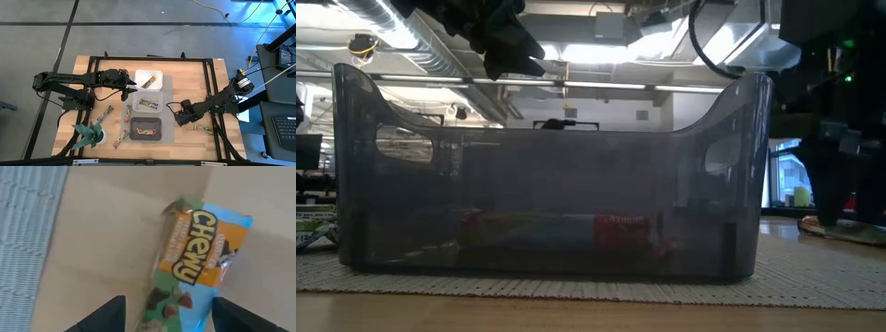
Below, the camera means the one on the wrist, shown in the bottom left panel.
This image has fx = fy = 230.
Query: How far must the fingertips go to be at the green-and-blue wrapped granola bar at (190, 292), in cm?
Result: around 1.1 centimeters
